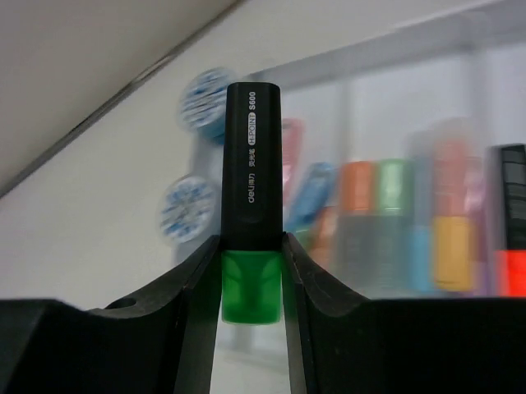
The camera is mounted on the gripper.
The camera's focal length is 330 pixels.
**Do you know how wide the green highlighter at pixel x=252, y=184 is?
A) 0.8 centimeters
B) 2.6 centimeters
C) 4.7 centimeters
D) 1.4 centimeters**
B

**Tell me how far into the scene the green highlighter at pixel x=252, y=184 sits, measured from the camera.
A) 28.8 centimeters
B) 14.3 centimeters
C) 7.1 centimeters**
B

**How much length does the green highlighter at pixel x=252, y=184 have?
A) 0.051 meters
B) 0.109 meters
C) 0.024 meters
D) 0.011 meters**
B

